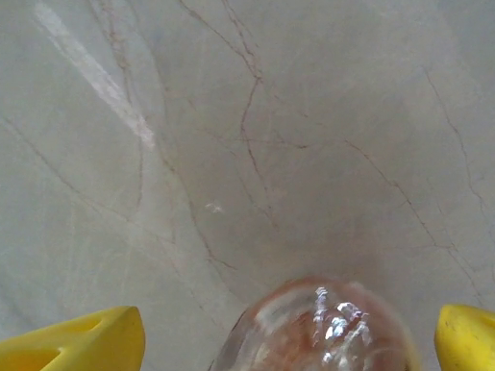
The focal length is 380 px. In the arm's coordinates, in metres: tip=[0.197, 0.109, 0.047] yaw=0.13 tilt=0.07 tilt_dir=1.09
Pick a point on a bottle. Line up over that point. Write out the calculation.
Bottle: pixel (320, 346)
Where the gripper would land: (286, 290)
Offset right in the image: about 0.008 m
Offset up in the image: about -0.007 m
Image right, in the arm's axes = (cos(yaw), sin(yaw)) = (cos(0.13), sin(0.13)) = (0.992, 0.130)
Image up, in the arm's axes = (-sin(yaw), cos(yaw)) = (-0.130, 0.992)
Move = offset right * image right + offset up * image up = 0.008 * (0.992, 0.130) + (-0.007) * (-0.130, 0.992) = (0.009, -0.006) m
Target = tip + move = (0.197, 0.109) + (0.009, -0.006) = (0.206, 0.103) m
Distance to move = sqrt(0.009^2 + (-0.006)^2) = 0.011 m
Lined up already (within 0.02 m)? 0.011 < 0.02, so yes
